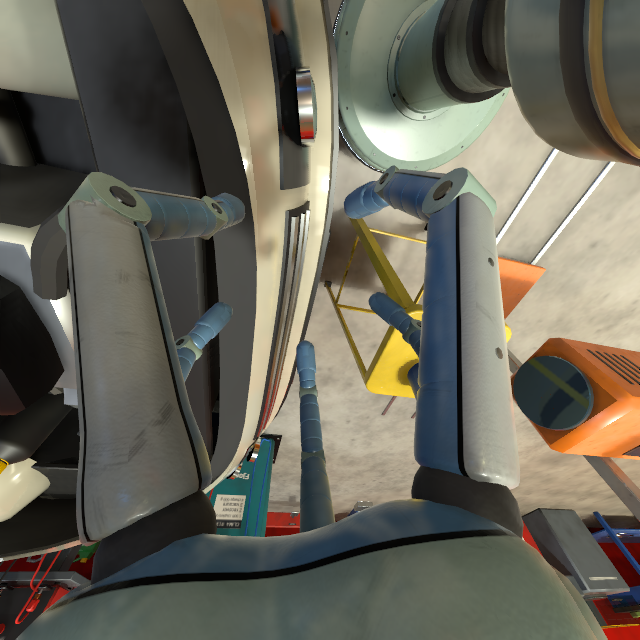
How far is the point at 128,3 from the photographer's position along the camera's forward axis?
225 millimetres

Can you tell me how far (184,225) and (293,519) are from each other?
10.994 ft

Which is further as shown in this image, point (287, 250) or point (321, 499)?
point (287, 250)

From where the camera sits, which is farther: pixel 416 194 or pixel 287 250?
pixel 287 250

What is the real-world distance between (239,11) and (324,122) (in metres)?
0.188

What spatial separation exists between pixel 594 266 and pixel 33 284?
1951 mm

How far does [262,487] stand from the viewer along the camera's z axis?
62.43 inches

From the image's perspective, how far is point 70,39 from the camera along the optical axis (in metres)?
0.236

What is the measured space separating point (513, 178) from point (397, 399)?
1.377 metres

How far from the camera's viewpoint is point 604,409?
58.4 cm

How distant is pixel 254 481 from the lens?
1695mm

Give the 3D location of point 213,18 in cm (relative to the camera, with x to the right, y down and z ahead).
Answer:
(-9.1, -25.8, 21.4)

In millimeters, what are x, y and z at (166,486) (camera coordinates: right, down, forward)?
(-21, 23, 34)

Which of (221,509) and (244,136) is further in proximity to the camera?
(221,509)

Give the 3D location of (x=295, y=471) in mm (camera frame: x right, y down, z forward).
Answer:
(-232, 1437, 2375)

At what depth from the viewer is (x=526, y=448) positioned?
89.98 inches

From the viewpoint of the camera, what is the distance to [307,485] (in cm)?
12.2

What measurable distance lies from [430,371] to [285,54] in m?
0.374

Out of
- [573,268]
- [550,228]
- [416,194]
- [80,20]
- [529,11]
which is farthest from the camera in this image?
[573,268]

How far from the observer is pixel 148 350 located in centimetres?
4.3

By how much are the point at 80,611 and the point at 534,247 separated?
1520 millimetres

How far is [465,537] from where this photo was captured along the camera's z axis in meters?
0.026

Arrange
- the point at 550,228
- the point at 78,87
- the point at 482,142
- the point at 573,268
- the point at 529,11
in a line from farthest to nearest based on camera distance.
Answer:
the point at 573,268, the point at 550,228, the point at 482,142, the point at 78,87, the point at 529,11
